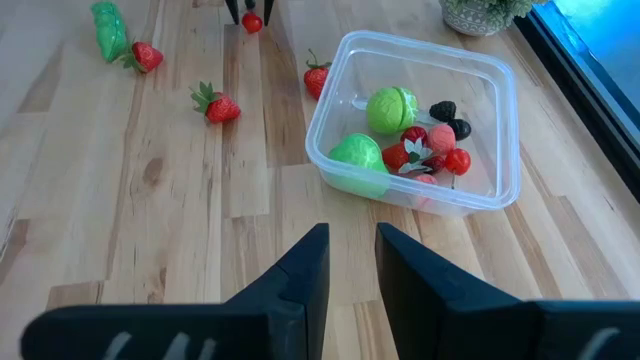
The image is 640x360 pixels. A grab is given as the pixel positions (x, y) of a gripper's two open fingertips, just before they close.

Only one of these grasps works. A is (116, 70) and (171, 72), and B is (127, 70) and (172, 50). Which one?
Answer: B

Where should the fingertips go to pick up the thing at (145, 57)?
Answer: [[122, 57], [175, 62]]

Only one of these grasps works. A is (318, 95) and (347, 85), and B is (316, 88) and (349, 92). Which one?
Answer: B

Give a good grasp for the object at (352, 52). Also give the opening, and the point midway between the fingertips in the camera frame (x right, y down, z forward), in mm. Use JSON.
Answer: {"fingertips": [[310, 103], [343, 113]], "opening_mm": 34, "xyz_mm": [3, -71, 316]}

